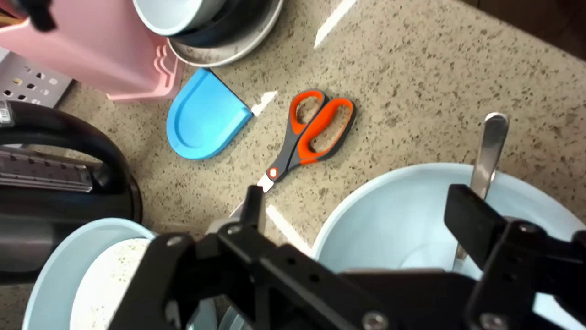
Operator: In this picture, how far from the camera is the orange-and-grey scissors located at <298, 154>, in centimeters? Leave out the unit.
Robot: 34.7
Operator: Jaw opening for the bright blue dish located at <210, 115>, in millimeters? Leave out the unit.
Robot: 101
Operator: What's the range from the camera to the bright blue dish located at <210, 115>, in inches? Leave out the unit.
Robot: 16.4
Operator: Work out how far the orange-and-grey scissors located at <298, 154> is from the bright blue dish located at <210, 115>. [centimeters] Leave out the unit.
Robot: 13.8
